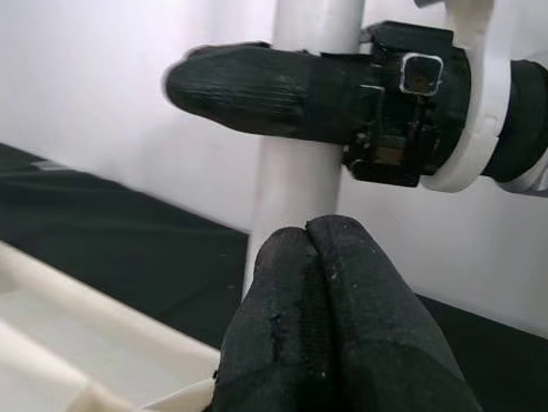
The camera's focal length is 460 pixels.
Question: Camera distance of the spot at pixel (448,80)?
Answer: 15.8 centimeters

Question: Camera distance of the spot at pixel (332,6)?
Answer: 16.7 centimeters

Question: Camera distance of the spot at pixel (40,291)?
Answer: 30.6 centimeters

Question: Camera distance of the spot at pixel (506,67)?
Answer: 15.6 centimeters

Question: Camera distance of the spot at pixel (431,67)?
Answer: 15.2 centimeters

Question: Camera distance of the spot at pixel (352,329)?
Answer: 6.3 centimeters

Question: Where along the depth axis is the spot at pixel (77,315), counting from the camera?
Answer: 29.2 centimeters

